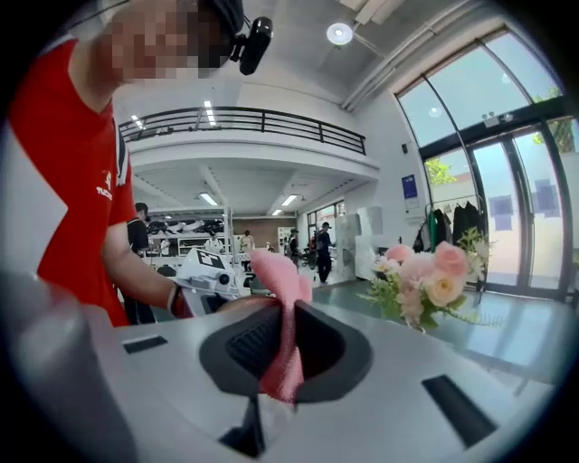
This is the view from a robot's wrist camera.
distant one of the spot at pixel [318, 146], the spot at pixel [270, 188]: The spot at pixel [270, 188]
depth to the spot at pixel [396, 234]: 250 centimeters
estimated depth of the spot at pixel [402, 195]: 231 centimeters
